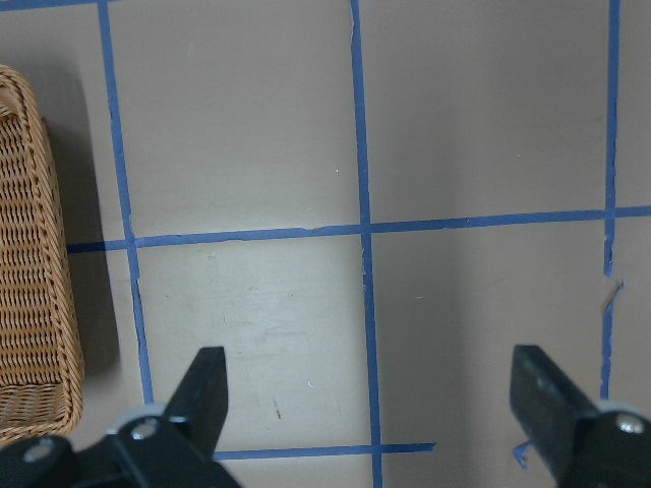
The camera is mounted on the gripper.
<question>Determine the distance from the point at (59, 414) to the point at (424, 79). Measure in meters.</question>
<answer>0.477 m</answer>
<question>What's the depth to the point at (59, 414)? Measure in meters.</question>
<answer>0.458 m</answer>
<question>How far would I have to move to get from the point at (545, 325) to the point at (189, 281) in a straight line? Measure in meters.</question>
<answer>0.369 m</answer>
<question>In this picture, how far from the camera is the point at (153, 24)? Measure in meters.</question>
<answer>0.457 m</answer>
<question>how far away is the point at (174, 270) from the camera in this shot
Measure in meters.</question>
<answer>0.492 m</answer>
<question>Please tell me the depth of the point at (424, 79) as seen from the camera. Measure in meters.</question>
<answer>0.457 m</answer>
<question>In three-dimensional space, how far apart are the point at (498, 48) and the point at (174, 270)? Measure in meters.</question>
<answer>0.388 m</answer>
